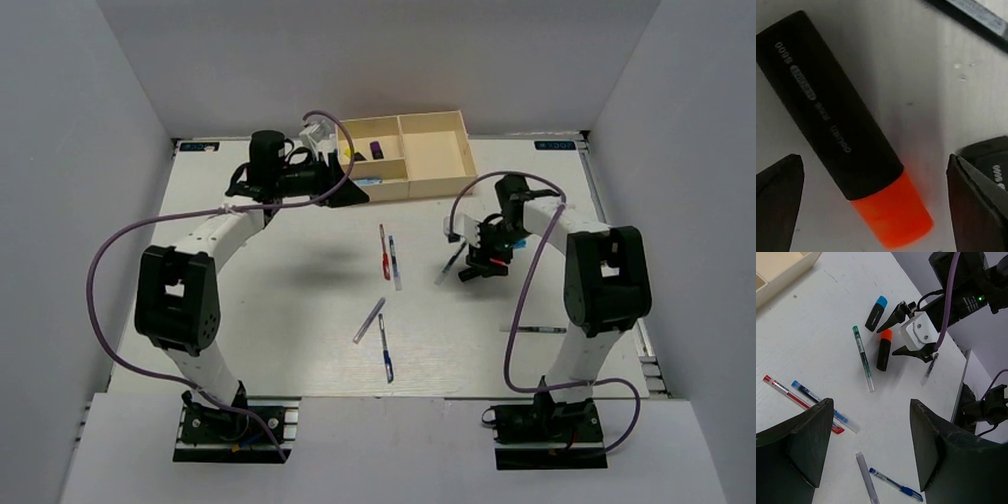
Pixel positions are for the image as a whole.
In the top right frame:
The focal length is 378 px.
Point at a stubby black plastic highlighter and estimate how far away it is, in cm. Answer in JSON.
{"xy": [827, 122], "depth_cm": 13.8}
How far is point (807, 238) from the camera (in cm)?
18.0
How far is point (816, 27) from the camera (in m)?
0.136
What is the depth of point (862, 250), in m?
0.185
